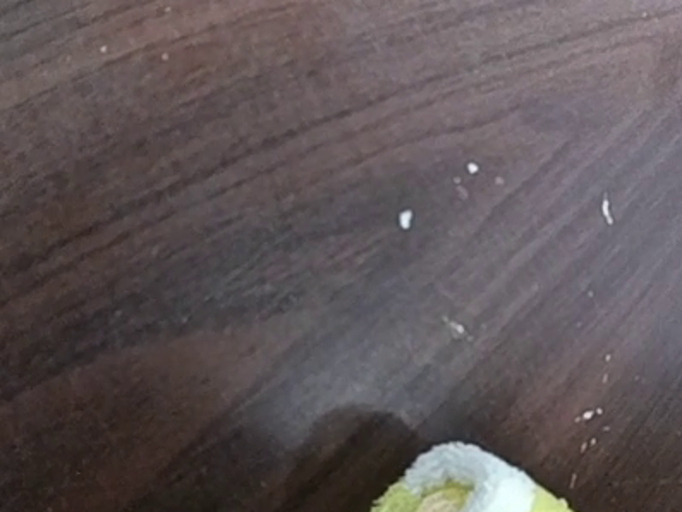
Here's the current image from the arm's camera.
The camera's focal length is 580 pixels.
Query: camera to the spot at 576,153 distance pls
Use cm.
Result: roughly 14.1 centimetres
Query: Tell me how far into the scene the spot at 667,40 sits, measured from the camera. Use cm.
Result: roughly 17.0 centimetres
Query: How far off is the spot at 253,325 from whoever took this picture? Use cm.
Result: roughly 9.9 centimetres
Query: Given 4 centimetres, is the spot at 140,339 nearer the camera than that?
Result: no
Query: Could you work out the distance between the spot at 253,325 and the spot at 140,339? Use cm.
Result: roughly 2.0 centimetres
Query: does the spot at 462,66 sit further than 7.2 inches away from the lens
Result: no
